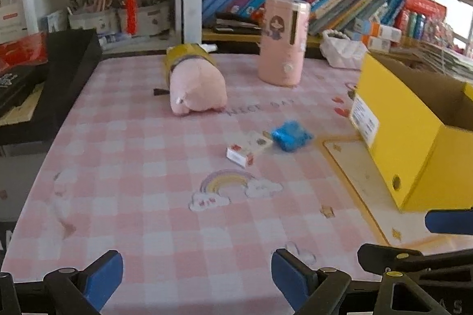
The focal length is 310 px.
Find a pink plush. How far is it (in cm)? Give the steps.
Position in the image: (198, 87)
Endpoints: (169, 88), (224, 80)
Apparent size = √((224 - 169)² + (88 - 80)²) = 56 px
True size ≈ 7.9 cm
Distance from the camera = focal length · true size / apparent size = 310 · 7.9 / 56 = 43.7 cm
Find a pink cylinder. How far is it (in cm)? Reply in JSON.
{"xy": [283, 31], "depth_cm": 47.0}
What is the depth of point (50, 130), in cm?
43.4
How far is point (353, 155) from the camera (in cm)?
37.9
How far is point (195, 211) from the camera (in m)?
0.299
